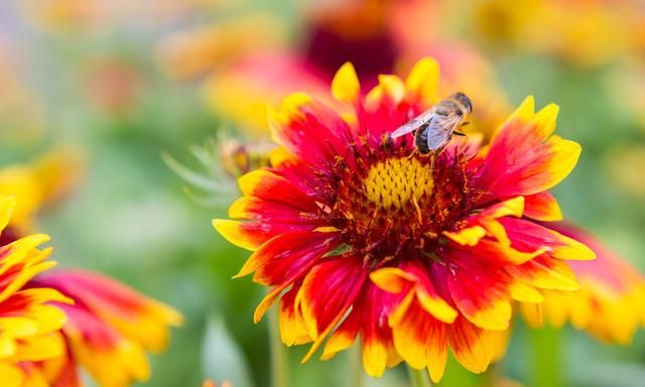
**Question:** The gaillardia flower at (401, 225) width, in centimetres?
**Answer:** 6.5 cm

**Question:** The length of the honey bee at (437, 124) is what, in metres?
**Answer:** 0.015 m

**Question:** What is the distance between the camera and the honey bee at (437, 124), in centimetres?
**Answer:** 26.4 cm

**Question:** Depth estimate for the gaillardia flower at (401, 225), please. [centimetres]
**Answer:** 26.2 cm

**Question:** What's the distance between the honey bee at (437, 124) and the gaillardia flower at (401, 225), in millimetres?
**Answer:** 19 mm

